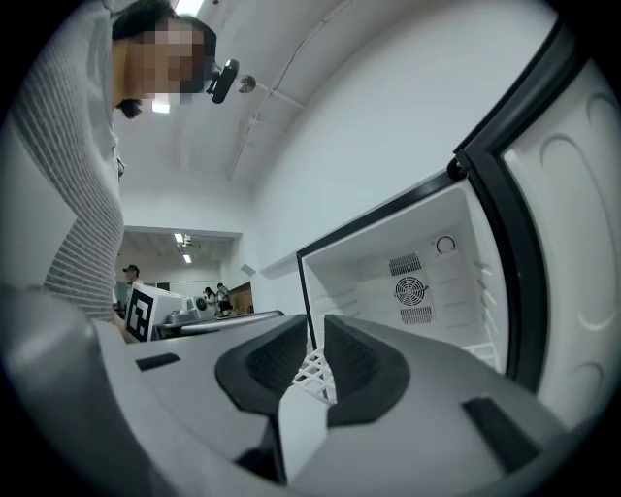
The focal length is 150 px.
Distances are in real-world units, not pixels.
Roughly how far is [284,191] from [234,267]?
2571 millimetres

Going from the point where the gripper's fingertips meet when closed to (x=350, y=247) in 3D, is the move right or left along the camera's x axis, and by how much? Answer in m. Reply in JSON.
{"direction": "right", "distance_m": 0.085}

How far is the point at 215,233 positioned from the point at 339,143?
2182mm

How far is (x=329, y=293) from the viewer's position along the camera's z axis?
401 millimetres

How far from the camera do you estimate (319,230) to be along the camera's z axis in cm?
117.7

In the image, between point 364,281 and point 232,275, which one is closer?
point 364,281

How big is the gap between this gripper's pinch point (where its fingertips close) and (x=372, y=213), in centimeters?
19.7

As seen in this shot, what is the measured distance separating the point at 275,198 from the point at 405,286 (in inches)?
70.19

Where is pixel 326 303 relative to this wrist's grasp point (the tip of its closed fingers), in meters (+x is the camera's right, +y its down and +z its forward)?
(0.037, 0.111, 0.278)

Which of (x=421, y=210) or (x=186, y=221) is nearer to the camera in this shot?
(x=421, y=210)

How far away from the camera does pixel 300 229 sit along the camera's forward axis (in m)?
1.37

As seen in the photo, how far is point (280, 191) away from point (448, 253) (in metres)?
1.74

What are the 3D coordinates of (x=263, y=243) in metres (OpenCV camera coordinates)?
(-0.747, -0.007, 2.028)

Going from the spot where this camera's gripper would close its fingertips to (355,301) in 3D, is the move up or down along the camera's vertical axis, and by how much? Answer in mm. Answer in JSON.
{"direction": "down", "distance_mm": 137}

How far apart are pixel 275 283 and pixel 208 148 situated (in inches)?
93.17

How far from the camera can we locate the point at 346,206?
38.69 inches

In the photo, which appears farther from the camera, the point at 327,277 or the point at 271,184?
the point at 271,184

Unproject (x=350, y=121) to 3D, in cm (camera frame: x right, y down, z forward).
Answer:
(27.6, -96.0, 94.6)

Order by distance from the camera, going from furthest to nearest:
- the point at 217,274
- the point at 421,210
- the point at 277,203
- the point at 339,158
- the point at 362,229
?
the point at 217,274 > the point at 277,203 > the point at 339,158 > the point at 362,229 > the point at 421,210

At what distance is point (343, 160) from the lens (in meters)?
1.01

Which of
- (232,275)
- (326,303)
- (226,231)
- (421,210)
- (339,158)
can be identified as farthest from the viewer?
(232,275)

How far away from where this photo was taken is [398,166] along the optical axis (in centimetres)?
71.4

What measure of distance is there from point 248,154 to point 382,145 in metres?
2.07

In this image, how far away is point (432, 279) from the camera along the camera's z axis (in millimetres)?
312

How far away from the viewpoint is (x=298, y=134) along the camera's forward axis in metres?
1.50

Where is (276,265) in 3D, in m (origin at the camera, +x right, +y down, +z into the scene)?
(-0.503, 0.277, 1.816)

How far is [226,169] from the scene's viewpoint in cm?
228.2
